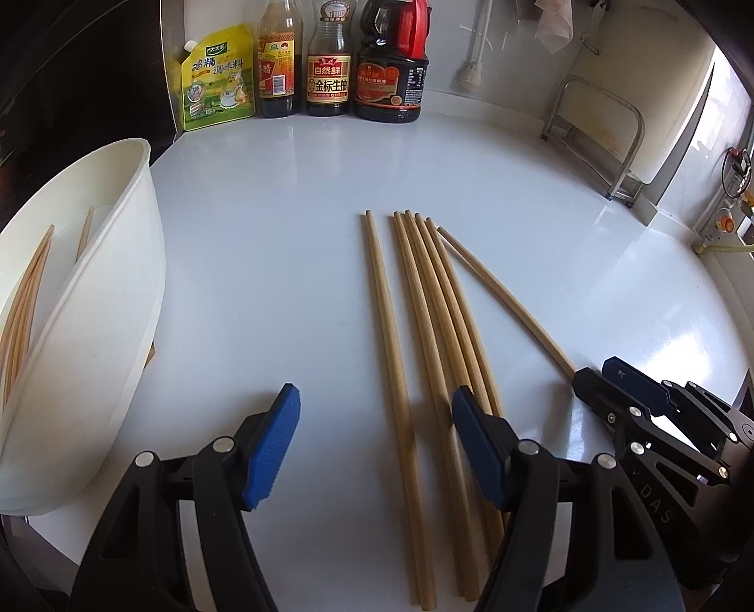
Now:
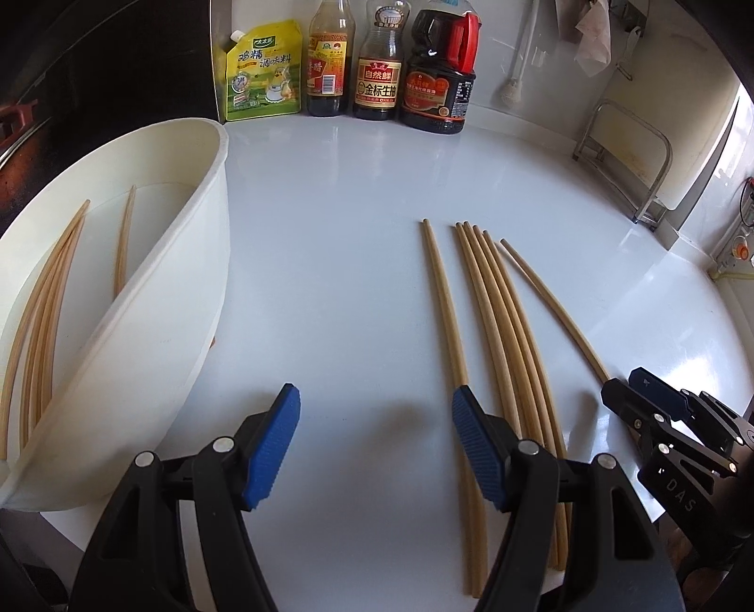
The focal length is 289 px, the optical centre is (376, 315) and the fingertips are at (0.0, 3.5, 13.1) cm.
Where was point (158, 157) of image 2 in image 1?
[109, 178]
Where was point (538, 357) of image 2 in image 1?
[480, 347]
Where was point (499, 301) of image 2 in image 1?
[436, 290]
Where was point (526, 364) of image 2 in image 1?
[465, 357]
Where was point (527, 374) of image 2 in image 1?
[465, 366]
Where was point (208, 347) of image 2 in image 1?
[146, 356]
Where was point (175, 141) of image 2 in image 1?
[120, 162]
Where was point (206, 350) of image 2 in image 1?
[143, 360]
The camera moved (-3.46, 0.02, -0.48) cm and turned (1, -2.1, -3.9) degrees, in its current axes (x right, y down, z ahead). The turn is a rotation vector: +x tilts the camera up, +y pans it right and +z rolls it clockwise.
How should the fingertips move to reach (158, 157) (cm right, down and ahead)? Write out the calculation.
Same point in image 1: (109, 178)
Lens distortion: too large to triangulate
Estimated depth: about 16.1 cm
Right of the camera: about -18.1 cm
Down from the camera: about -13.2 cm
From the fingertips = (right, down, depth) - fingertips = (-18.1, -13.2, 16.1) - (0.0, 3.5, 13.1) = (-18.1, -16.7, 3.0) cm
If I closed now, would that point be between the fingertips? no
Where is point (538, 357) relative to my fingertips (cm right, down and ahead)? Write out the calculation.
Same point in image 1: (480, 347)
Lens distortion: too large to triangulate
Estimated depth: about 14.6 cm
Right of the camera: about 9.3 cm
Down from the camera: about 2.4 cm
From the fingertips = (right, down, depth) - fingertips = (9.3, 2.4, 14.6) - (0.0, 3.5, 13.1) = (9.3, -1.1, 1.5) cm
If I closed now, would that point be between the fingertips? no
